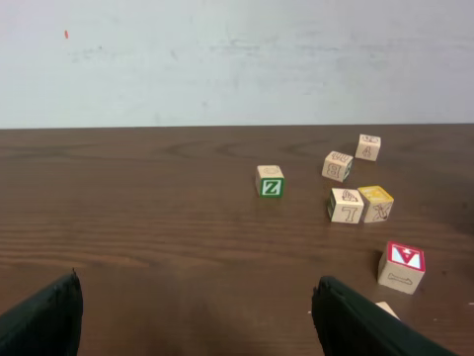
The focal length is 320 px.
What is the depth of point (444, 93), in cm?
58.3
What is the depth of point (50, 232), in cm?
35.7
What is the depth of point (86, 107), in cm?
58.7
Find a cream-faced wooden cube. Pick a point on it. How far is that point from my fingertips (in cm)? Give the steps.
Where the fingertips would meet: pixel (195, 291), depth ≈ 9.5 cm
Cream-faced wooden cube: pixel (401, 265), depth ≈ 27.9 cm
Forward = object depth - fingertip depth = 27.9 - 9.5 = 18.4 cm
Right of the fingertips ≈ 17.8 cm
Down from the fingertips ≈ 4.3 cm
Straight-line distance = sqrt(forward^2 + right^2 + down^2) = sqrt(18.4^2 + 17.8^2 + 4.3^2) = 26.0 cm
